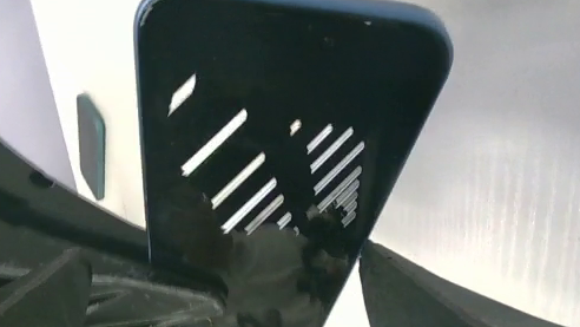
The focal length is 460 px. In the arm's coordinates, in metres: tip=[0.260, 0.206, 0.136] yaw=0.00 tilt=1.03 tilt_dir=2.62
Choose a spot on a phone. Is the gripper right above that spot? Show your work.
Phone: pixel (287, 98)
Spot straight below the gripper: (242, 246)
Error right in the image ≈ 0.023 m
Error up in the image ≈ 0.054 m
Image right, in the arm's axes = (cos(yaw), sin(yaw)) = (cos(0.00), sin(0.00)) = (1.000, 0.000)
Image up, in the arm's axes = (-sin(yaw), cos(yaw)) = (0.000, 1.000)
Move = error right · image right + error up · image up = 0.023 · (1.000, 0.000) + 0.054 · (0.000, 1.000) = (0.023, 0.054) m
Target = tip + move = (0.260, 0.206) + (0.023, 0.054) = (0.283, 0.260) m
Length of the move = √(0.023² + 0.054²) = 0.059 m
Lined up (within 0.02 m)? 0.059 ≥ 0.02, so no
